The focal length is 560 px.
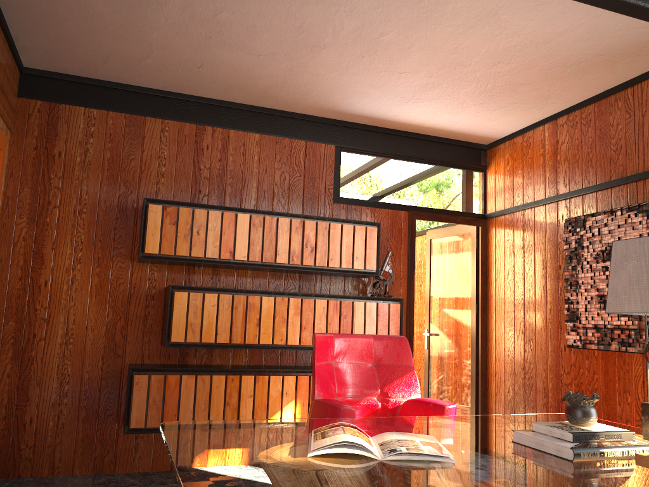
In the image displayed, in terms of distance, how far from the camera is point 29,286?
3.55 metres

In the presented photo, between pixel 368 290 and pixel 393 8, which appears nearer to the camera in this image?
pixel 393 8

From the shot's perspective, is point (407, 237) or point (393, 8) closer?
point (393, 8)

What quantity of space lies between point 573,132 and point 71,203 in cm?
344

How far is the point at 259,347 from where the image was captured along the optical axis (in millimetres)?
3702

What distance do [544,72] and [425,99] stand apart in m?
0.81

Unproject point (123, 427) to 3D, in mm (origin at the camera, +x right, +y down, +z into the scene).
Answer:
(-1302, 1192, 3637)

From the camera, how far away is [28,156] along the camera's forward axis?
3630 mm

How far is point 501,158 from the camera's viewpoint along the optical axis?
466 centimetres

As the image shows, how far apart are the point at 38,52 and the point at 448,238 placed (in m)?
3.51

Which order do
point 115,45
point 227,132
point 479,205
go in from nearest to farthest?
point 115,45 → point 227,132 → point 479,205

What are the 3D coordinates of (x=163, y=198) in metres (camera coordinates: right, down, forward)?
(-1.11, -0.31, 3.89)

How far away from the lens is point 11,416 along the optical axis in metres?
3.43

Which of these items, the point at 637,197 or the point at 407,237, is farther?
the point at 407,237

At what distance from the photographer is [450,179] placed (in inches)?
186

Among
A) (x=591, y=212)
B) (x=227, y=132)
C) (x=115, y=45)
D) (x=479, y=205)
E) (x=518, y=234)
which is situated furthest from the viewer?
(x=479, y=205)

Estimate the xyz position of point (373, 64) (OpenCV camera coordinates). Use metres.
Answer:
(0.30, -1.09, 3.43)

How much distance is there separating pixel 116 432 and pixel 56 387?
0.48m

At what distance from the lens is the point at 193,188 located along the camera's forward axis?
3969mm

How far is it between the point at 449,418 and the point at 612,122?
2358 mm

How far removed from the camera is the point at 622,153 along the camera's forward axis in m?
3.51

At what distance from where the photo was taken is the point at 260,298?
3.72 m

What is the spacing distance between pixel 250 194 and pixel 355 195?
0.84 metres
